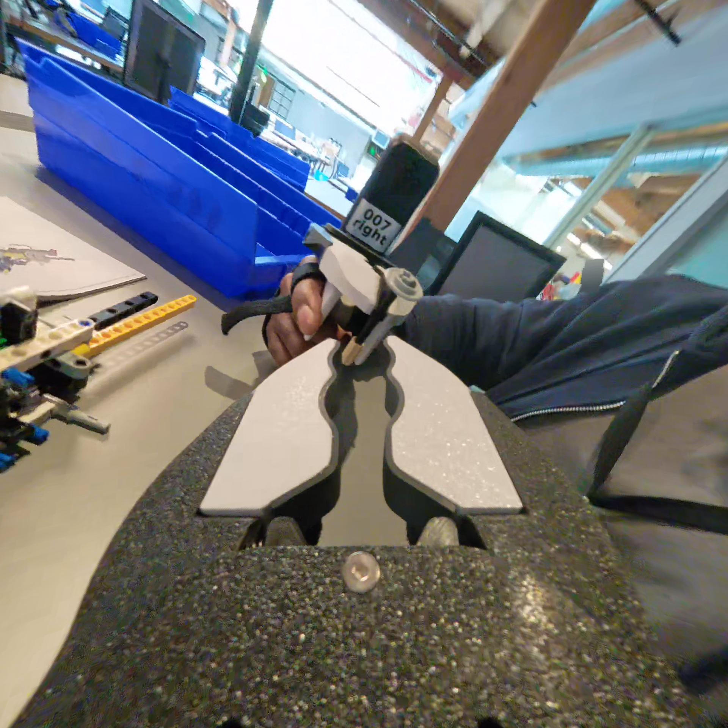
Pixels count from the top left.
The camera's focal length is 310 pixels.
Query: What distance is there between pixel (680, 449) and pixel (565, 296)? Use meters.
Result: approximately 2.860 meters
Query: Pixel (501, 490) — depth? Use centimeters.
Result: approximately 6.7 centimeters
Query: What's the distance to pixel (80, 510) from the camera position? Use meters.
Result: approximately 0.133 meters
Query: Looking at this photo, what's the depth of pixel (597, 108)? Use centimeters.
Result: approximately 300.3 centimeters
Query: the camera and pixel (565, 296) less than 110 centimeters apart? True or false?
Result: false
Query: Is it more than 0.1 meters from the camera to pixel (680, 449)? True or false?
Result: true
